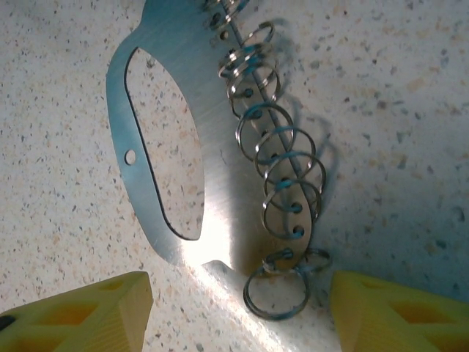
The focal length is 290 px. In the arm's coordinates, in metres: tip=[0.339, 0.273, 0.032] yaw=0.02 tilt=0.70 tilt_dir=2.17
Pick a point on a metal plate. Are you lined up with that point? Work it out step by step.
Metal plate: pixel (173, 32)
Where the gripper would land if it went straight down: (262, 272)
Gap right in the picture ≈ -0.043 m
Gap up in the picture ≈ 0.111 m
Picture right, in the arm's axes = (cos(yaw), sin(yaw)) = (cos(0.02), sin(0.02)) = (1.000, 0.020)
Picture up, in the arm's axes = (-sin(yaw), cos(yaw)) = (-0.020, 1.000)
Move = gap right × picture right + gap up × picture up = -0.043 × (1.000, 0.020) + 0.111 × (-0.020, 1.000) = (-0.045, 0.110) m
Goal = tip + move = (0.339, 0.273) + (-0.045, 0.110) = (0.294, 0.383) m
Distance to move = √((-0.045)² + 0.110²) = 0.119 m
Lined up (within 0.02 m)? 0.119 ≥ 0.02, so no
